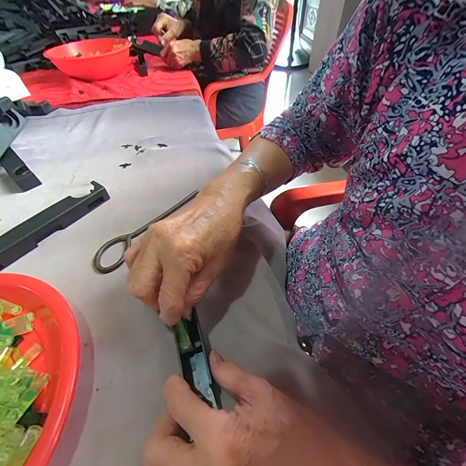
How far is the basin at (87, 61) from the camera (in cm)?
77.1
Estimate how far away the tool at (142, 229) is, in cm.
34.5
